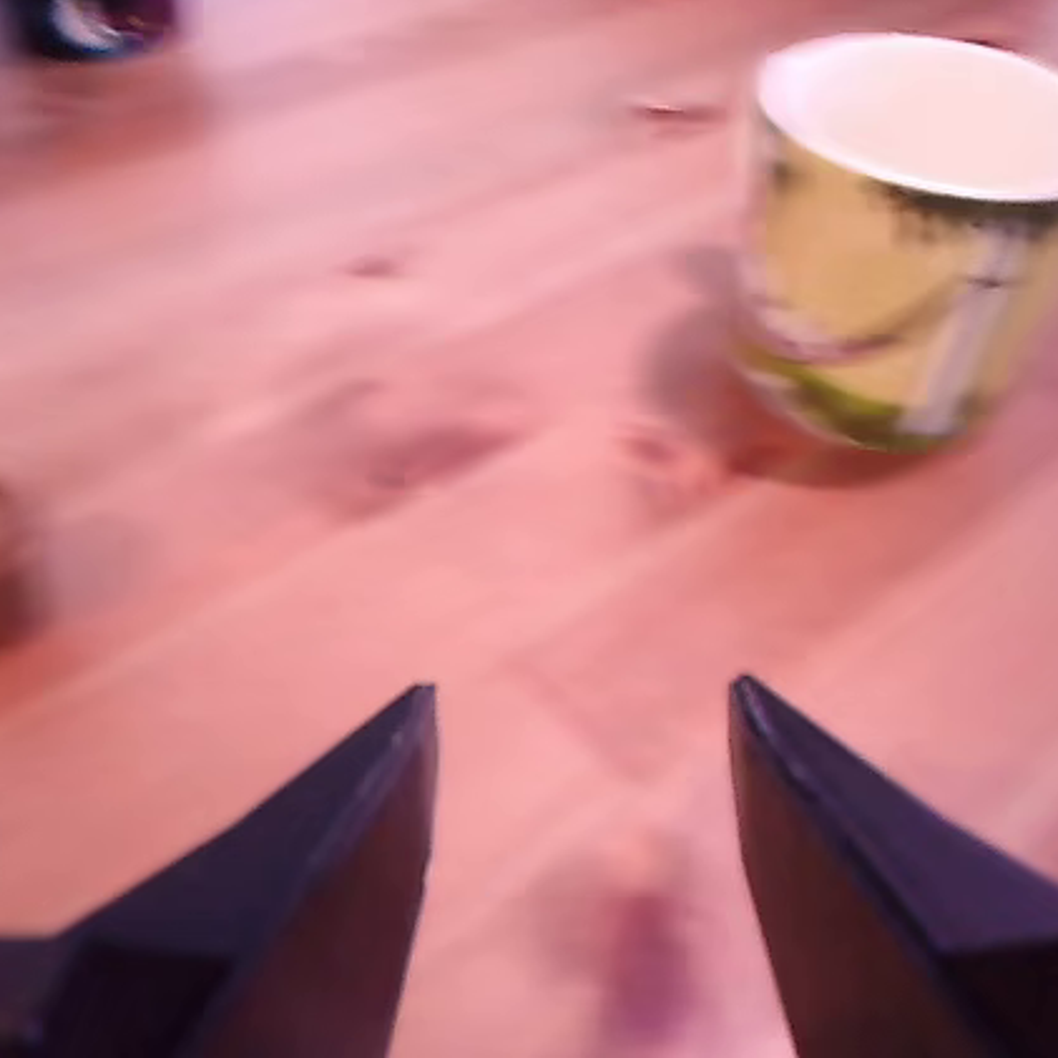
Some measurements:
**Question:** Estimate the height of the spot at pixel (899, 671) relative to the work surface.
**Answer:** about 0 mm

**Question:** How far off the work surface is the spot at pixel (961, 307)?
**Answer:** about 51 mm

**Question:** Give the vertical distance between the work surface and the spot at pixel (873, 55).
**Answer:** about 75 mm

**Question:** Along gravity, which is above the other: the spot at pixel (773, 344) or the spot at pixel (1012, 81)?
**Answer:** the spot at pixel (1012, 81)

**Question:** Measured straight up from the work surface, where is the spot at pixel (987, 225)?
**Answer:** about 73 mm

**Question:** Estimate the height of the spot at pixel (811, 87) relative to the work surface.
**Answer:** about 71 mm

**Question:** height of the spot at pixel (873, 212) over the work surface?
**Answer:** about 71 mm

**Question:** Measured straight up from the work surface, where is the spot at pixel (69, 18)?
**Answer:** about 19 mm

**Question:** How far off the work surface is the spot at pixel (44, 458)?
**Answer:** about 0 mm

